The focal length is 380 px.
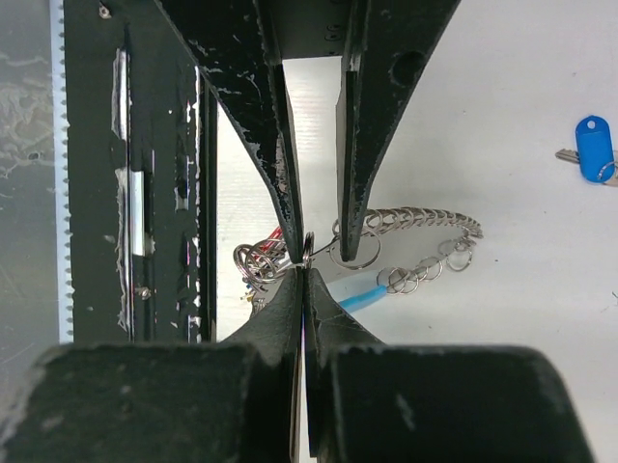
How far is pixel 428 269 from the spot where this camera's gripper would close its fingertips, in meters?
0.170

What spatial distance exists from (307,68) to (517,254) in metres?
0.214

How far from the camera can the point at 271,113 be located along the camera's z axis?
0.098 metres

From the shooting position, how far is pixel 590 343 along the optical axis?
28.1 cm

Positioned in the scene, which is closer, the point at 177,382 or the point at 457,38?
the point at 177,382

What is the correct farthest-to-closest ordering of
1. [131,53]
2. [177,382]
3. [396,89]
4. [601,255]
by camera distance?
[131,53]
[601,255]
[396,89]
[177,382]

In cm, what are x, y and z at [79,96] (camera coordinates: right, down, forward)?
(-18.9, -11.2, 30.7)

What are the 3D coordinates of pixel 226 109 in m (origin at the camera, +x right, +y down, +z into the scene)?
(-0.021, -0.032, 0.096)

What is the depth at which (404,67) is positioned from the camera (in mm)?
88

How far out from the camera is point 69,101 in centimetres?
30.9

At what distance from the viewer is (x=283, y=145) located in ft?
0.349

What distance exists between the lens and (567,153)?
0.902 feet

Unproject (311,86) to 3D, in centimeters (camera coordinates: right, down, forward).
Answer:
(0.2, -11.4, 29.2)

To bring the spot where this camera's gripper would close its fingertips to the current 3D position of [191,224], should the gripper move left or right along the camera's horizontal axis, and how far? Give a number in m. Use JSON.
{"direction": "left", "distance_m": 0.094}

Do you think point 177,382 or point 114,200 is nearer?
point 177,382

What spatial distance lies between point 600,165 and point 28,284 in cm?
46.6

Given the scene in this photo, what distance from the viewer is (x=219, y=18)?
0.075 m

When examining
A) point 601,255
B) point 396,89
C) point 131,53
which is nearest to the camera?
point 396,89

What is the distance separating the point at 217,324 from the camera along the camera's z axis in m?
0.312

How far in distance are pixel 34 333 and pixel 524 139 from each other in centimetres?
43.4

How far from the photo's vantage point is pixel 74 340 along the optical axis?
0.320 meters

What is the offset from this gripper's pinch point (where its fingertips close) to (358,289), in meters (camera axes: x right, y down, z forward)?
(0.041, 0.028, 0.148)

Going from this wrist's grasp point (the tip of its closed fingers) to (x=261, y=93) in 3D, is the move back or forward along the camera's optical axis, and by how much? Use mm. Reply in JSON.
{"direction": "back", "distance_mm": 57}

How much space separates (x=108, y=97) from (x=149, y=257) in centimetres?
13.4

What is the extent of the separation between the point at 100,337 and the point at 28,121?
19.3 cm

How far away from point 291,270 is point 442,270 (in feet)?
0.610

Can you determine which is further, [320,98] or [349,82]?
[320,98]
